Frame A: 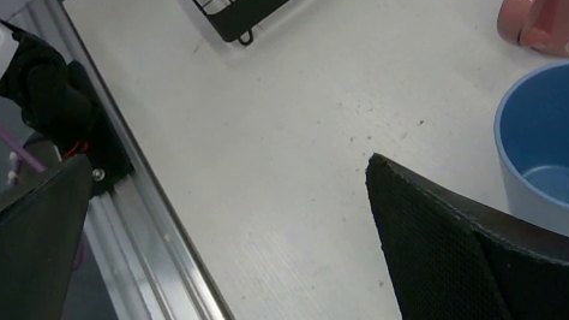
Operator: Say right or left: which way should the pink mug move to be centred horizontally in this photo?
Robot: left
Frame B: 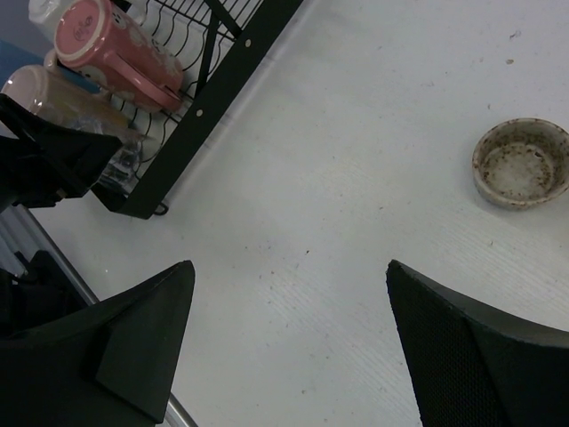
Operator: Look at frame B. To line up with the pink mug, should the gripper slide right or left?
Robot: left
